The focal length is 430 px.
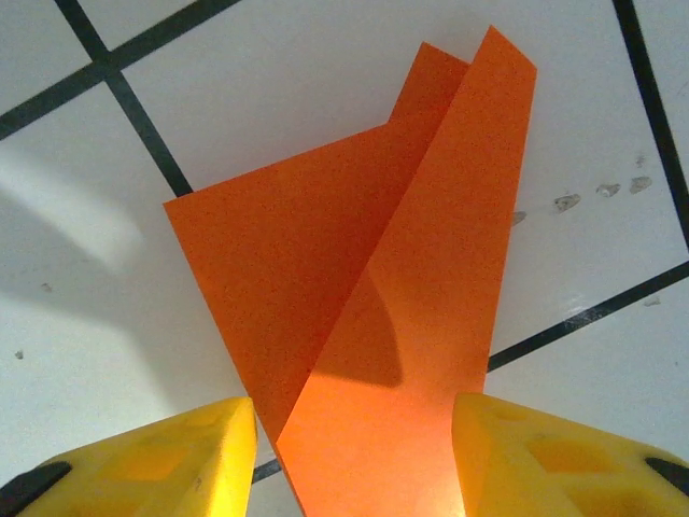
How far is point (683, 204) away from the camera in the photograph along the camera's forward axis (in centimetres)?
9.8

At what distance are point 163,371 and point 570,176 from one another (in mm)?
106

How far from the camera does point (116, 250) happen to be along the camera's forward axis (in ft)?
0.313

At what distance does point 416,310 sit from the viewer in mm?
93

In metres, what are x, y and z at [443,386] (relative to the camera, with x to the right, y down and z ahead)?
(0.023, 0.029, 0.099)

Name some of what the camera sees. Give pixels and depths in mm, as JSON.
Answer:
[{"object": "narrow bright orange paper plane", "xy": [366, 270], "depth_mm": 90}]

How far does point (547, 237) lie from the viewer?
0.099 metres

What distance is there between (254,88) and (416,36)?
3.5cm

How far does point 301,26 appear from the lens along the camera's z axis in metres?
0.085

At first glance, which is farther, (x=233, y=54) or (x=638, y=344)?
(x=638, y=344)

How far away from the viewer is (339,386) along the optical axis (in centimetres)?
9.5

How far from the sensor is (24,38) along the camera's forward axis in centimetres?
8.4

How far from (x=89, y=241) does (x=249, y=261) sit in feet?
0.121

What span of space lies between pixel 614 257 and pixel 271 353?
84 mm

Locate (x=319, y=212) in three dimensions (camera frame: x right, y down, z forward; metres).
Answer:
(-0.005, -0.011, 0.090)

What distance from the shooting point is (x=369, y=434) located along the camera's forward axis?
0.100 meters
